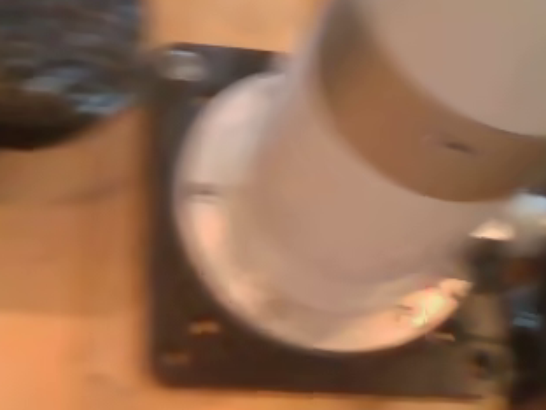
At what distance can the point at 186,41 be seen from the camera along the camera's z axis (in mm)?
458

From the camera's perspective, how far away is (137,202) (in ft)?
1.376

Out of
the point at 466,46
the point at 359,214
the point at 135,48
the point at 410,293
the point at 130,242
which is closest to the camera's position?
the point at 466,46

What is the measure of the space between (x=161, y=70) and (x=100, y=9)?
3.87 inches

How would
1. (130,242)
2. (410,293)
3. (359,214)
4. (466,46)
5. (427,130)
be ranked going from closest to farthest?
1. (466,46)
2. (427,130)
3. (359,214)
4. (410,293)
5. (130,242)

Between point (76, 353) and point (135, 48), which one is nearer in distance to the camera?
point (135, 48)

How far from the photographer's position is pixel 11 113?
0.318m

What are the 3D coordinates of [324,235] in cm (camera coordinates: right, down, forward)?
(1.6, 0.9, 32.8)

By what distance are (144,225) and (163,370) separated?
0.059m

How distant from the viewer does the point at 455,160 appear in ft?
0.897

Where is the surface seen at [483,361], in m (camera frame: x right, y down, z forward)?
(0.083, 0.062, 0.428)

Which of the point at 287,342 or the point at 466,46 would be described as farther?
the point at 287,342

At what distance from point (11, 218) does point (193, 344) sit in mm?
85

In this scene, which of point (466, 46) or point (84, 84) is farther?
point (84, 84)

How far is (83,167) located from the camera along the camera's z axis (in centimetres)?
42.0

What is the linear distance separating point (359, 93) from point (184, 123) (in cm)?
16.8

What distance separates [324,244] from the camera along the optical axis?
0.332m

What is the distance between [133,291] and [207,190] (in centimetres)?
4.8

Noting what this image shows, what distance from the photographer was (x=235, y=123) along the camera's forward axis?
1.390 feet

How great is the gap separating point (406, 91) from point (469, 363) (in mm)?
193

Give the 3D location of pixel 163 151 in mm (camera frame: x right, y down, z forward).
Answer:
(-44, -21, 426)

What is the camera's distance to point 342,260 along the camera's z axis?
0.335 metres

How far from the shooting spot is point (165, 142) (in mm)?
427
